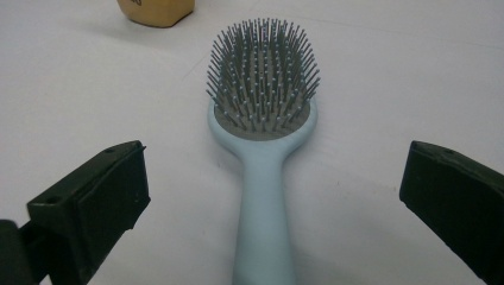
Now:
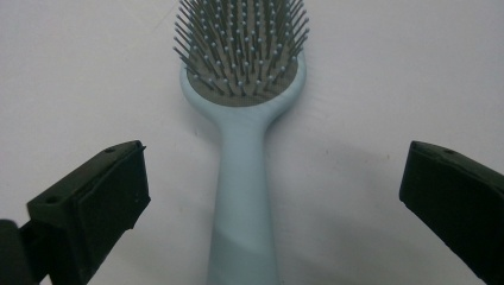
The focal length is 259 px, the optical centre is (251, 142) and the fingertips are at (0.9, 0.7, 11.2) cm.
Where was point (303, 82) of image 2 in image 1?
[315, 122]
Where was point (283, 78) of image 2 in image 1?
[298, 118]
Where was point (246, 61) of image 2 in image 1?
[268, 102]
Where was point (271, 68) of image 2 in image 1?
[288, 109]
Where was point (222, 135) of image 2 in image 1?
[244, 165]
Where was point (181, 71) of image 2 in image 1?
[208, 111]
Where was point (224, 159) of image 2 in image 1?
[245, 186]
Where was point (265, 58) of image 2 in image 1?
[282, 101]
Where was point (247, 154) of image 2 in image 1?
[268, 181]
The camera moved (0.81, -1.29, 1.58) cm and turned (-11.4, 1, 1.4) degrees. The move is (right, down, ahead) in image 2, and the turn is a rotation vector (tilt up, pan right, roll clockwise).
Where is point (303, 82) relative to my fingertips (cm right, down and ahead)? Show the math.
Same point in image 1: (315, 122)
Lens distortion: small
Corrected for the turn = (315, 122) rotated by (11.4, -1, -1.4) degrees = (311, 67)
Shift in y = 67 - 82 = -15 px
Pixels from centre = 67 - 142 = -75 px
Depth = (focal length × move down - pixels from centre × move ahead) / shift = (259 × (-1.29) - (-75) × 1.58) / (-15) = (-334.11 - (-118.5)) / (-15) = -215.61 / (-15) = 14.4 cm
Right of the camera = (x - centre x) × depth / focal length = (303 - 251) × 14.4 / 259 = 2.9 cm
Down from the camera = (y - centre y) × depth / focal length = (82 - 142) × 14.4 / 259 = -3.3 cm
From the fingertips = (right, down, depth) - fingertips = (2.9, -3.3, 14.4) - (0.9, 0.7, 11.2) = (2.0, -4.0, 3.2) cm
Between the fingers? no
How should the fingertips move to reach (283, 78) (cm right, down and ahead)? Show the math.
Same point in image 1: (298, 118)
Lens distortion: small
Corrected for the turn = (298, 118) rotated by (11.4, -1, -1.4) degrees = (294, 63)
Shift in y = 63 - 78 = -15 px
Pixels from centre = 63 - 142 = -79 px
Depth = (focal length × move down - pixels from centre × move ahead) / shift = (259 × (-1.29) - (-79) × 1.58) / (-15) = (-334.11 - (-124.82)) / (-15) = -209.29 / (-15) = 14.0 cm
Right of the camera = (x - centre x) × depth / focal length = (283 - 251) × 14.0 / 259 = 1.7 cm
Down from the camera = (y - centre y) × depth / focal length = (78 - 142) × 14.0 / 259 = -3.5 cm
From the fingertips = (right, down, depth) - fingertips = (1.7, -3.5, 14.0) - (0.9, 0.7, 11.2) = (0.8, -4.2, 2.8) cm
Between the fingers? no
